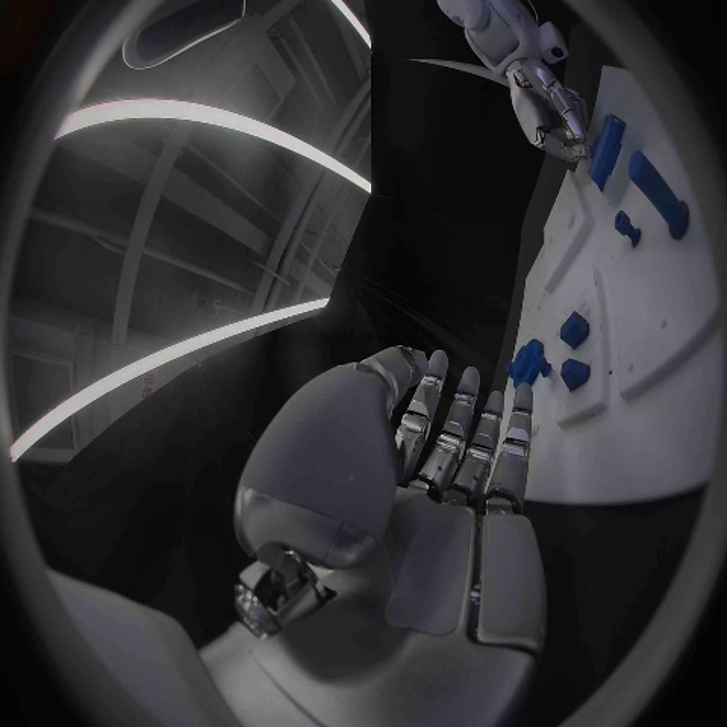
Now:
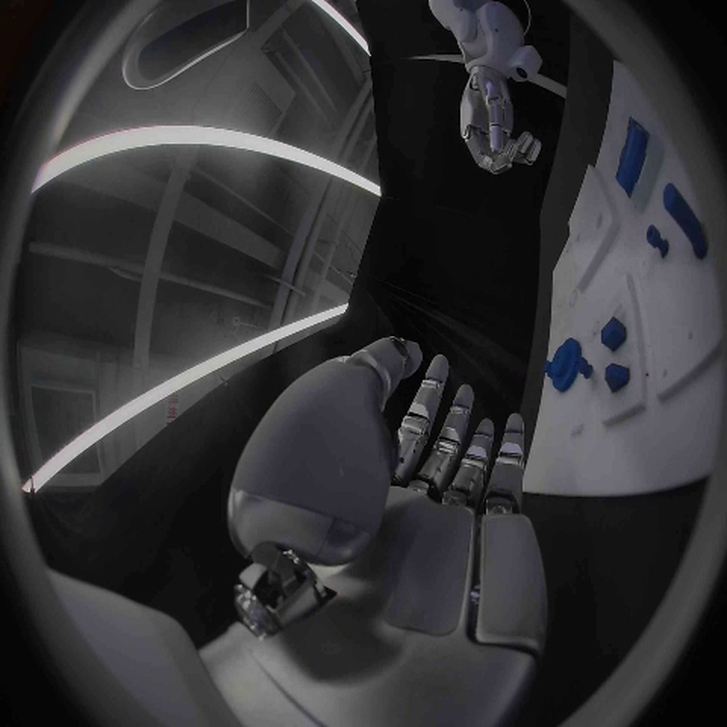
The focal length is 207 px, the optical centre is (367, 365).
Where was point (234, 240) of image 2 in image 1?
[221, 221]
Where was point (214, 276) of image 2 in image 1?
[198, 256]
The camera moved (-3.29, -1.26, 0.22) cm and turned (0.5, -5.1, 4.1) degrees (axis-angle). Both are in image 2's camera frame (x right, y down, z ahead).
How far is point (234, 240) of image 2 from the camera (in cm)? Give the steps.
Match in image 1: (221, 221)
Lens distortion: too large to triangulate
Estimated depth: about 191.8 cm
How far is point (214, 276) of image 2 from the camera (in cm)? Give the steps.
Match in image 1: (198, 256)
Lens distortion: too large to triangulate
Estimated depth: about 191.3 cm
